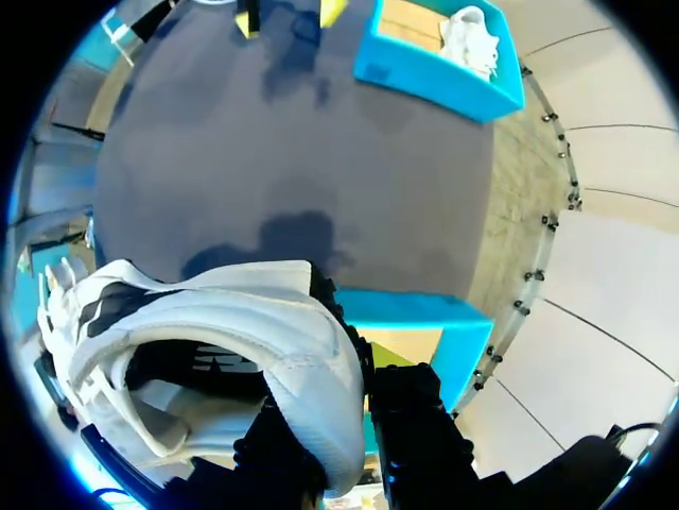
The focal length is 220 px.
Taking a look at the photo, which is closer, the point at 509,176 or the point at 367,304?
the point at 367,304

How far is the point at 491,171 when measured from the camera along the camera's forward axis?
41.0cm

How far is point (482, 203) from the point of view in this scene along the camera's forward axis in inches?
16.62

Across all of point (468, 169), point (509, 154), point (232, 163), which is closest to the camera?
point (232, 163)

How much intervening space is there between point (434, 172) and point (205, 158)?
0.434 m

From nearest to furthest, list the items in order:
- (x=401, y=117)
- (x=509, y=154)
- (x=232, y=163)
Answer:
(x=232, y=163) < (x=401, y=117) < (x=509, y=154)

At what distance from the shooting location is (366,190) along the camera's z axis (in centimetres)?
37.8

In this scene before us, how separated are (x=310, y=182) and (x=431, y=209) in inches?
9.08

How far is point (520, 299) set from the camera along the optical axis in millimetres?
1576

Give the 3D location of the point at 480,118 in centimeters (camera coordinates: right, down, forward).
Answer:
(27.0, -30.7, 35.3)

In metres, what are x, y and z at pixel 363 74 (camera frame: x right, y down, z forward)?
(0.016, -0.337, 0.301)

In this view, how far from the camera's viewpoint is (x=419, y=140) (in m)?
0.370

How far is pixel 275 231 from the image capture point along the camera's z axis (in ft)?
1.206

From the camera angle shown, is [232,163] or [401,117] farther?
[401,117]

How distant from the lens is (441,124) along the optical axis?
14.45 inches

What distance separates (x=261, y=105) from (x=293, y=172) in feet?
0.494

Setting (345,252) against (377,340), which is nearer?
(345,252)

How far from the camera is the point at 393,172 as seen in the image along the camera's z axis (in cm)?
37.7

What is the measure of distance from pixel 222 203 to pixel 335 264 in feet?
0.775

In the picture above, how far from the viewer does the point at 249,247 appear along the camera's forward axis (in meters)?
0.365

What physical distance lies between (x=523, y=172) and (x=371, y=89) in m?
1.663

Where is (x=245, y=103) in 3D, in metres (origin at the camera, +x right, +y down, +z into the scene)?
(-0.199, -0.288, 0.298)

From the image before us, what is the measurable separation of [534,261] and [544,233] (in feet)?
0.963
